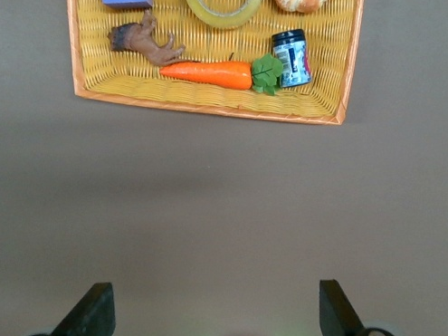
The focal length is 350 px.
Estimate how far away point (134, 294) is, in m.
0.625
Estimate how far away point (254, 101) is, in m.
0.531
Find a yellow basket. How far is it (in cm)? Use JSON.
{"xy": [123, 78], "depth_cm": 54.0}
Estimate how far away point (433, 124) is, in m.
0.575
